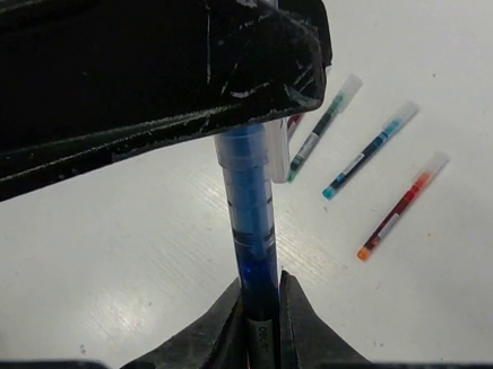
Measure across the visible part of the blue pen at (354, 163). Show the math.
Actual size ≈ 14.4 cm
Edge pixels: (323, 195), (414, 104)
Apparent size = √((414 - 323)² + (195 - 104)²) = 129 px
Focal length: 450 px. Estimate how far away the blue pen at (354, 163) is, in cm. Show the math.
Depth = focal length × actual size / apparent size = 450 × 14.4 / 129 = 50.2 cm
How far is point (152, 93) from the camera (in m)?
0.068
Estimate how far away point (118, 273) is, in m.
0.474
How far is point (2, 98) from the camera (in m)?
0.067
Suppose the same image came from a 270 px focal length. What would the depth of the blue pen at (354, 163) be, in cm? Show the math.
Depth = focal length × actual size / apparent size = 270 × 14.4 / 129 = 30.1 cm
